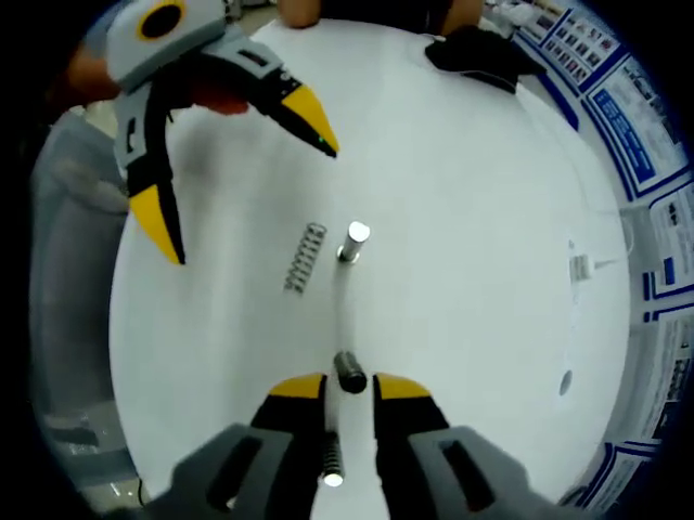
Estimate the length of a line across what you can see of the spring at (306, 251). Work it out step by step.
Physical span ≈ 5.6 cm
Edges: (292, 290), (317, 224)
Span in the image = √((317 − 292)² + (290 − 224)²) = 71 px
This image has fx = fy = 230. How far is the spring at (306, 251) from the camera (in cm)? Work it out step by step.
Depth = focal length × physical span / span in the image = 230 × 5.6 / 71 = 18.1 cm
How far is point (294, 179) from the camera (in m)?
0.19
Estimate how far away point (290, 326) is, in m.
0.16
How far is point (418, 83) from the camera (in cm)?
24.1
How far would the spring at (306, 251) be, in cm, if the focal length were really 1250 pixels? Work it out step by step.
Depth = focal length × physical span / span in the image = 1250 × 5.6 / 71 = 98.6 cm
